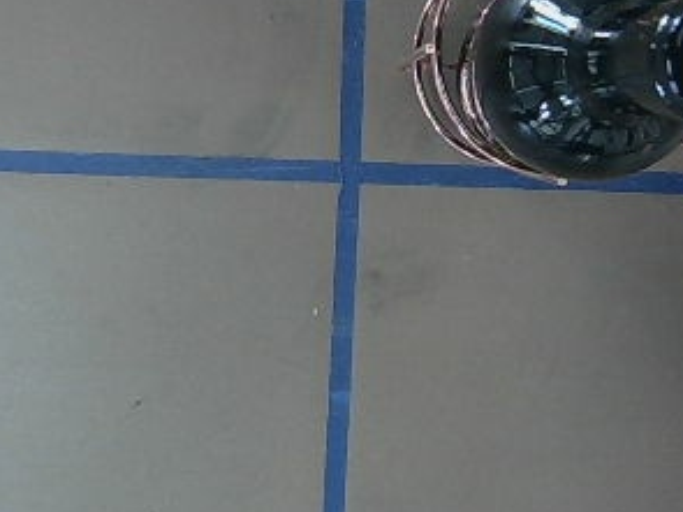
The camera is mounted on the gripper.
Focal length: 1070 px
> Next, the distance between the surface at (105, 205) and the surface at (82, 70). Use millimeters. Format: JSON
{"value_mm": 61}
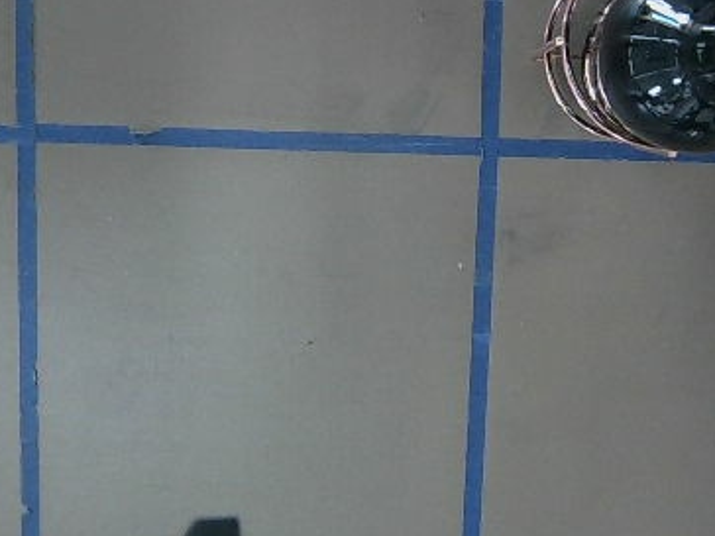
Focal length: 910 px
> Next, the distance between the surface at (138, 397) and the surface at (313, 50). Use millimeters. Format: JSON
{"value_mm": 212}
